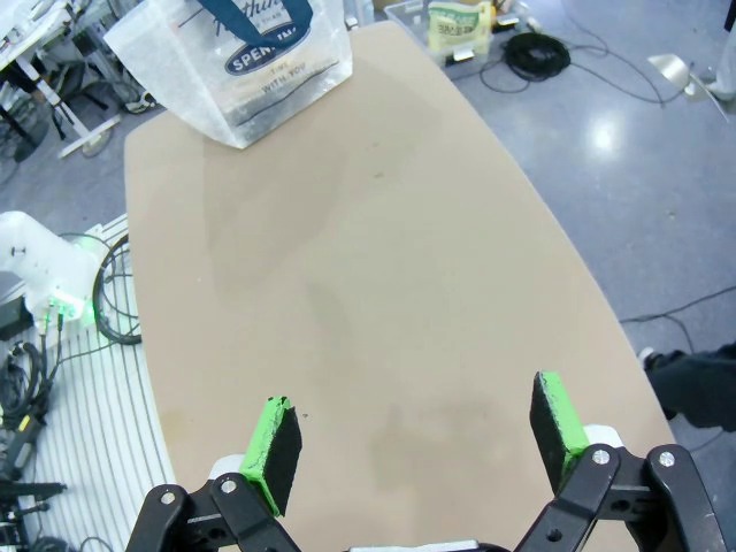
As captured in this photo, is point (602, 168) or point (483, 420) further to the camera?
point (602, 168)

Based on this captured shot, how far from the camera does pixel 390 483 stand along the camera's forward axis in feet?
1.410

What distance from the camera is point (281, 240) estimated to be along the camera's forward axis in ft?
1.853

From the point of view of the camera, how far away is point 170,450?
0.474 m

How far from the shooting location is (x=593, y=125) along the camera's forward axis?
5.396ft

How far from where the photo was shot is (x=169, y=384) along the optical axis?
507mm

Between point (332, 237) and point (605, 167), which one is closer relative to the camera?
point (332, 237)

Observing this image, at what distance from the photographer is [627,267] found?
1.390 meters

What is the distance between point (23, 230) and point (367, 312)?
2.056 ft

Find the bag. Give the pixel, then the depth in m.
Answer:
(248, 58), 0.534 m

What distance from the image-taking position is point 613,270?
139.2 centimetres

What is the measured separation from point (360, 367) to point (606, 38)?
2530mm

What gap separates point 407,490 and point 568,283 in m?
0.319

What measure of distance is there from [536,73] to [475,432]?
1957 mm

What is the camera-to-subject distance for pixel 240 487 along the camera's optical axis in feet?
0.274

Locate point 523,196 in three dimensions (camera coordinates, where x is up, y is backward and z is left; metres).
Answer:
(0.123, -0.543, -0.215)

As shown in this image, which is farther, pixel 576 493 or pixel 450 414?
pixel 450 414

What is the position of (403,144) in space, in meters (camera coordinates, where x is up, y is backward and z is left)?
(0.211, -0.602, -0.051)
